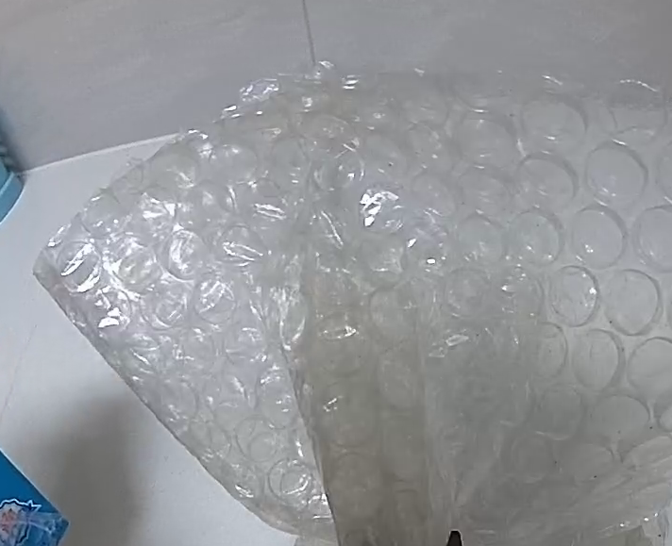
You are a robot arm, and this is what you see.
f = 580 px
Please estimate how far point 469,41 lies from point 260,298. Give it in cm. 39.3
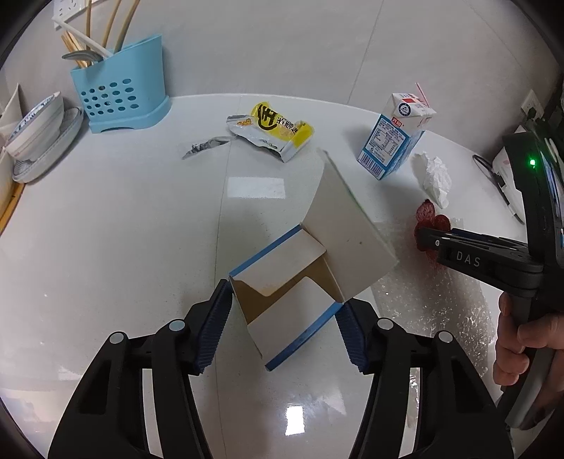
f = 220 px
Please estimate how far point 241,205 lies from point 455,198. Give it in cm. 33.3
